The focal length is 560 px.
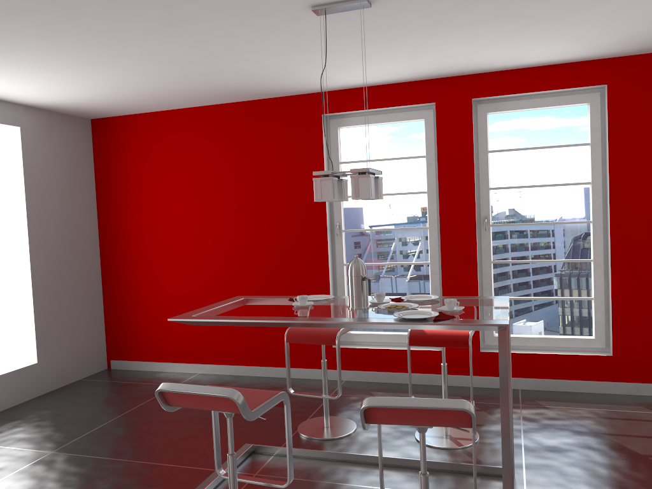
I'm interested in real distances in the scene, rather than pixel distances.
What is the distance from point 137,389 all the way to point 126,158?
229 centimetres

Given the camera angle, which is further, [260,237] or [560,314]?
[260,237]

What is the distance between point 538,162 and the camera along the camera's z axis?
462cm

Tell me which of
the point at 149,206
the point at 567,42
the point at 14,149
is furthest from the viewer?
the point at 149,206

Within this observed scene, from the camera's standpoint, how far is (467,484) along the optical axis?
3080 millimetres

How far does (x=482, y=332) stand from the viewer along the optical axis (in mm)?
4849

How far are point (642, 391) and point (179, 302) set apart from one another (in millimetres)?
4142

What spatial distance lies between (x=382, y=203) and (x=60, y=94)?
287 centimetres

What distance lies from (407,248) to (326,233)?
74 centimetres

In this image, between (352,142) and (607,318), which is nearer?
(607,318)

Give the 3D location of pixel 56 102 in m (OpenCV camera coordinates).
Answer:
(-2.37, -1.25, 4.97)

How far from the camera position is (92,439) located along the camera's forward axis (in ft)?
13.1

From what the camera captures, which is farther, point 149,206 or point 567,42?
point 149,206

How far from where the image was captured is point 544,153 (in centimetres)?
460

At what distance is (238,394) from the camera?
2162 millimetres

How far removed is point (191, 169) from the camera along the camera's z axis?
548 cm

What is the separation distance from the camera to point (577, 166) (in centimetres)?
454

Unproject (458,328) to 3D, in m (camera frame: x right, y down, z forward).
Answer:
(0.60, 0.38, 2.55)

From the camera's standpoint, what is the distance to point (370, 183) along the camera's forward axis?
9.33 ft

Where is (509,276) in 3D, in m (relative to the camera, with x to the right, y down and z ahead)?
(1.54, 0.27, 4.75)

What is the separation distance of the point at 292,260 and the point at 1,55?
275 centimetres

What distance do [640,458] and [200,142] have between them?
14.2 feet

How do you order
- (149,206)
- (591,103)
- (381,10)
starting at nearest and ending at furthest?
(381,10) < (591,103) < (149,206)
